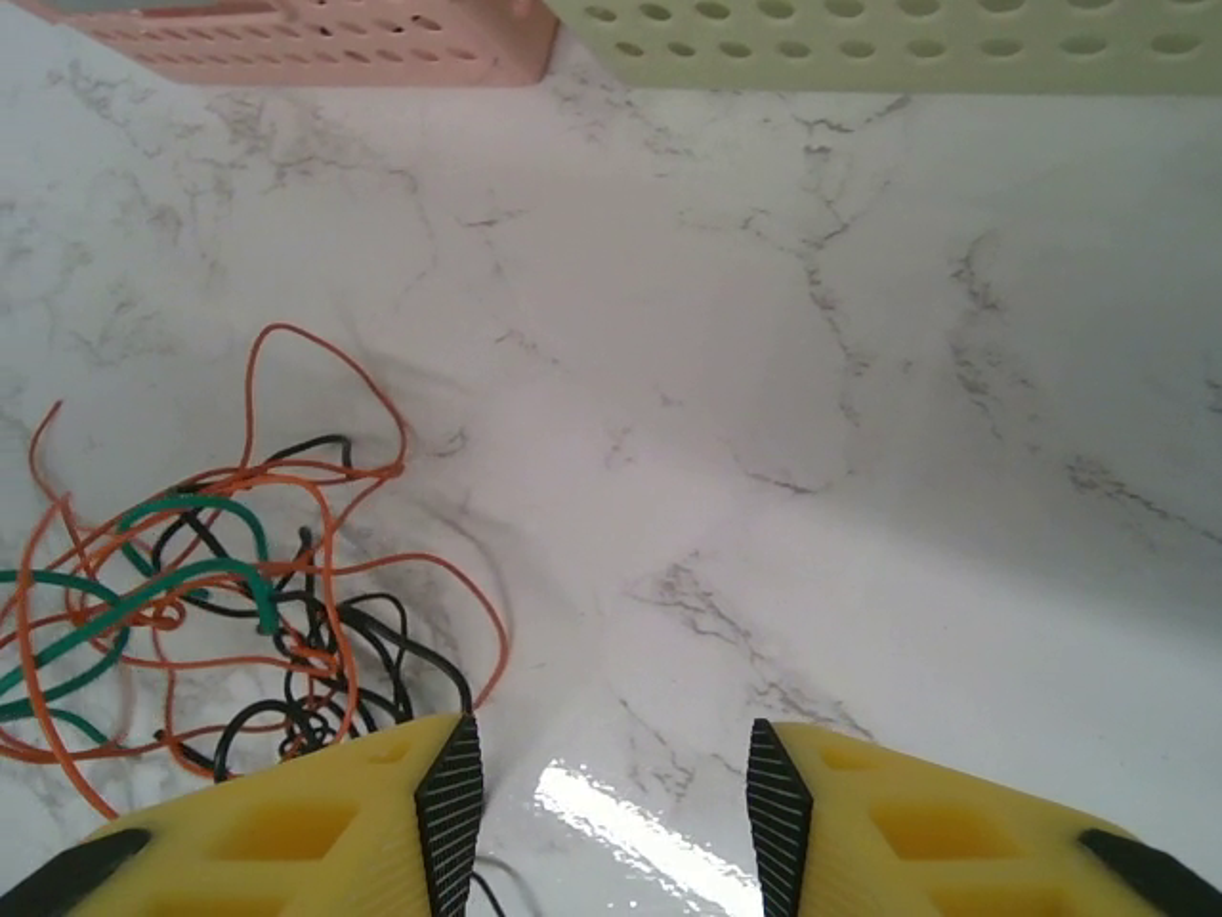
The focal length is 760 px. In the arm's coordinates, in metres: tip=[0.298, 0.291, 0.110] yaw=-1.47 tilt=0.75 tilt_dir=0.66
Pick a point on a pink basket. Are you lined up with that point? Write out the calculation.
Pink basket: at (235, 42)
Going straight down, the gripper lands at: (801, 673)
Offset right in the picture: about -0.171 m
Offset up in the picture: about 0.200 m
Picture right, in the arm's axes = (cos(yaw), sin(yaw)) = (cos(-1.47), sin(-1.47)) = (0.101, -0.995)
Picture up, in the arm's axes = (-sin(yaw), cos(yaw)) = (0.995, 0.101)
Move = offset right * picture right + offset up * picture up = -0.171 * (0.101, -0.995) + 0.200 * (0.995, 0.101) = (0.182, 0.190) m
Goal = tip + move = (0.298, 0.291) + (0.182, 0.190) = (0.480, 0.481) m
Distance to move = sqrt(0.182^2 + 0.190^2) = 0.263 m
Lined up (within 0.02 m)? 0.263 >= 0.02, so no
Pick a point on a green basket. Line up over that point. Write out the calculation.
Green basket: at (875, 46)
Going straight down, the gripper lands at: (801, 673)
Offset right in the picture: about 0.029 m
Offset up in the picture: about 0.136 m
Picture right, in the arm's axes = (cos(yaw), sin(yaw)) = (cos(-1.47), sin(-1.47)) = (0.101, -0.995)
Picture up, in the arm's axes = (-sin(yaw), cos(yaw)) = (0.995, 0.101)
Move = offset right * picture right + offset up * picture up = 0.029 * (0.101, -0.995) + 0.136 * (0.995, 0.101) = (0.138, -0.015) m
Goal = tip + move = (0.298, 0.291) + (0.138, -0.015) = (0.436, 0.276) m
Distance to move = sqrt(0.138^2 + (-0.015)^2) = 0.139 m
Already lined up (within 0.02 m)? 0.139 >= 0.02, so no
